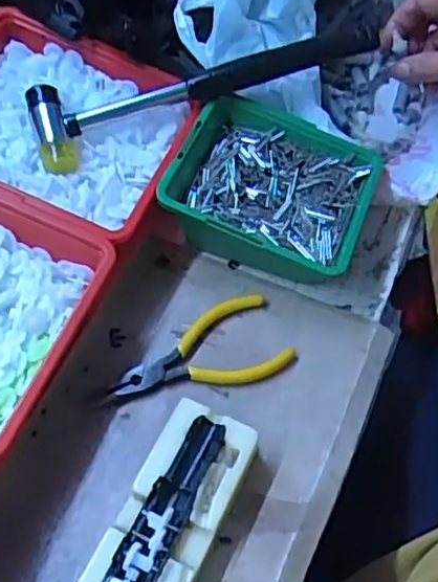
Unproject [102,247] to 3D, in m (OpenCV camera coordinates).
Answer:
(-0.069, -0.026, 0.390)

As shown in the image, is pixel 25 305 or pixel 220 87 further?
pixel 220 87

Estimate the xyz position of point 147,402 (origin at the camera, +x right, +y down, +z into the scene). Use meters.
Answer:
(-0.042, 0.066, 0.393)

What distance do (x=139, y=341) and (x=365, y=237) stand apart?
0.173 meters

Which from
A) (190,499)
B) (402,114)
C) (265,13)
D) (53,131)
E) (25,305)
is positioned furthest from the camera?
(402,114)

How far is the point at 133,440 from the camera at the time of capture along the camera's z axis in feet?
1.254

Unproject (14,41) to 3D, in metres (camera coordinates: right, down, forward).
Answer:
(-0.147, -0.179, 0.475)

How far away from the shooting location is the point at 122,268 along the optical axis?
44.8 centimetres

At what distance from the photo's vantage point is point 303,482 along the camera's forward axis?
37.3 centimetres

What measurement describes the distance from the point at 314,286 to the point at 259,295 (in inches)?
1.51

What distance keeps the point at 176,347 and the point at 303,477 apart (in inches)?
4.26

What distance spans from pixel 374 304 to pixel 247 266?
87 millimetres

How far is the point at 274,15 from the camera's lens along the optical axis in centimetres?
47.9

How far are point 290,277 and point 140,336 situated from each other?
10.7 cm

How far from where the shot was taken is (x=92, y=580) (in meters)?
0.319

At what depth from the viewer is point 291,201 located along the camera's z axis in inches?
17.45

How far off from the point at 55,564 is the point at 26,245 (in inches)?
7.22

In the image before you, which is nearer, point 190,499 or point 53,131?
point 190,499

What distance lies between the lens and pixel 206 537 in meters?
0.335

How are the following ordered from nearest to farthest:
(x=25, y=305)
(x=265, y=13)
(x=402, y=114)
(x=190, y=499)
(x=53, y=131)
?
(x=190, y=499)
(x=25, y=305)
(x=53, y=131)
(x=265, y=13)
(x=402, y=114)

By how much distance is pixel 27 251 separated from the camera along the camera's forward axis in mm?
404

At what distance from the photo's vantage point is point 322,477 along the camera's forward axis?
1.217 feet

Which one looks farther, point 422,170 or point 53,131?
point 422,170
